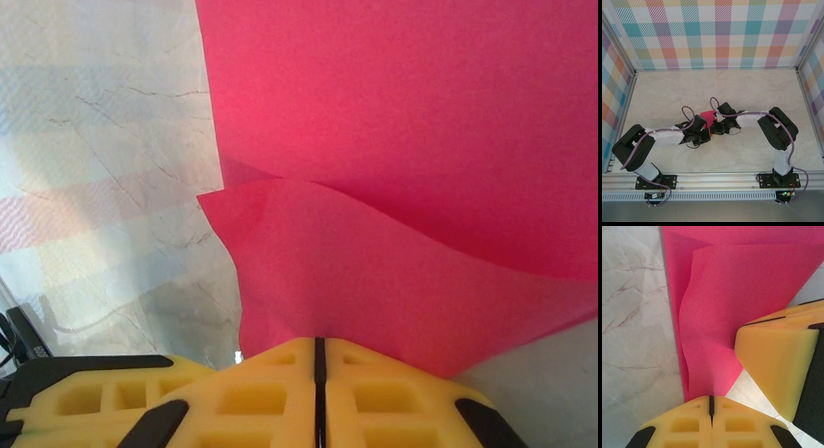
Question: the 3d offset from hand to the paper at (429, 120) in hand frame
A rough figure will do. Reply in plain English.
Answer: 2 centimeters right, 6 centimeters up and 1 centimeter back, relative to the hand.

